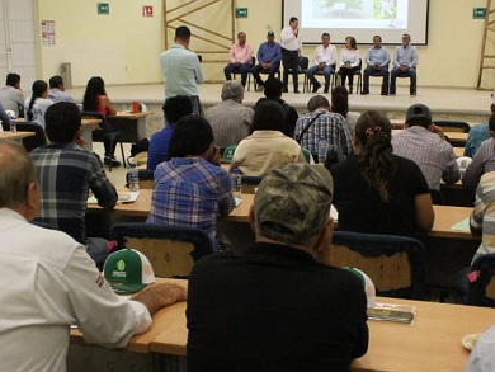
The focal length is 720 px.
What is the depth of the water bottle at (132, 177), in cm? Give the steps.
Edges: (131, 165), (133, 190)
Actual size ~ 15.3 cm
Apparent size = sqrt((133 - 131)**2 + (190 - 165)**2) = 25 px
Distance = focal length * actual size / apparent size = 720 * 15.3 / 25 = 440.6 cm
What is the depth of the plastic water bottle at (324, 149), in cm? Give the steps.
Edges: (325, 135), (324, 163)
Actual size ~ 20.3 cm
Apparent size = sqrt((325 - 324)**2 + (163 - 135)**2) = 28 px
Distance = focal length * actual size / apparent size = 720 * 20.3 / 28 = 522.0 cm
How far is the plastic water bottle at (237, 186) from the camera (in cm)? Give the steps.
Edges: (236, 168), (238, 204)
Actual size ~ 21.8 cm
Apparent size = sqrt((238 - 236)**2 + (204 - 168)**2) = 36 px
Distance = focal length * actual size / apparent size = 720 * 21.8 / 36 = 436.0 cm
